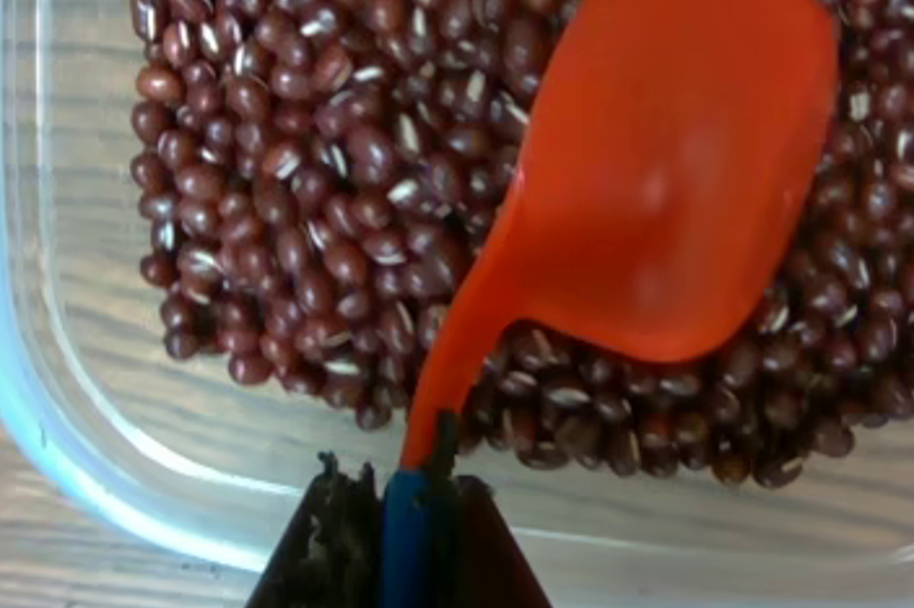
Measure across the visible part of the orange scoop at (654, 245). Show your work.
Physical size ≈ 3.8 cm
Opposite edges: (513, 186), (762, 290)
Size in pixels = √((762 - 513)² + (290 - 186)²) = 270 px
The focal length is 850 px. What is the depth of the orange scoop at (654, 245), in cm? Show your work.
Depth = focal length × physical size / size in pixels = 850 × 3.8 / 270 = 12.0 cm
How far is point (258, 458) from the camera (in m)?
0.197
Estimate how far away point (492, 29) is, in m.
0.122
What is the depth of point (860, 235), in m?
0.130
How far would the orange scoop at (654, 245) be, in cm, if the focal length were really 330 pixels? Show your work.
Depth = focal length × physical size / size in pixels = 330 × 3.8 / 270 = 4.6 cm
